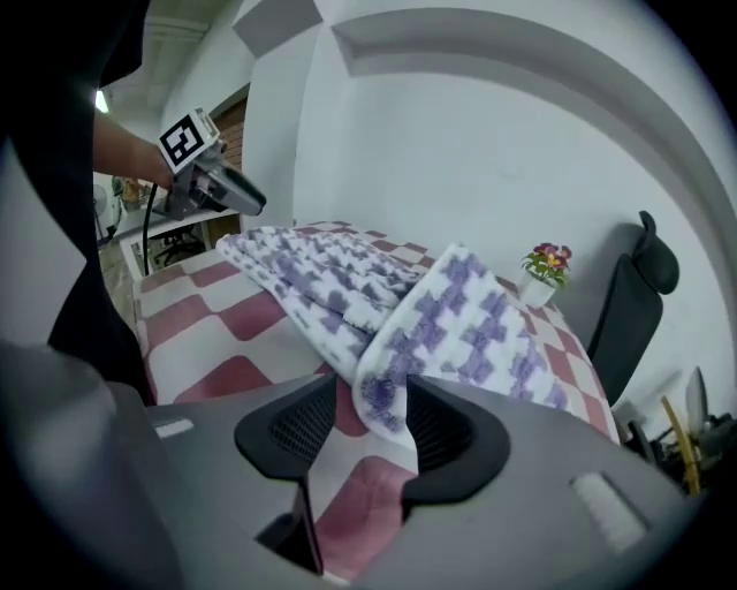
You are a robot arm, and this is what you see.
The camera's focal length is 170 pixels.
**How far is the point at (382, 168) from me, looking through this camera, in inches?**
23.4

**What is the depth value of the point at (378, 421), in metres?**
0.106

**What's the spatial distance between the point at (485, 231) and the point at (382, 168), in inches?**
17.5

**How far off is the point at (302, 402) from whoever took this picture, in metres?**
0.071

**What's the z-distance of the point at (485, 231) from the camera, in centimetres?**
51.5

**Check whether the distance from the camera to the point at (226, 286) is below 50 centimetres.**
Yes.

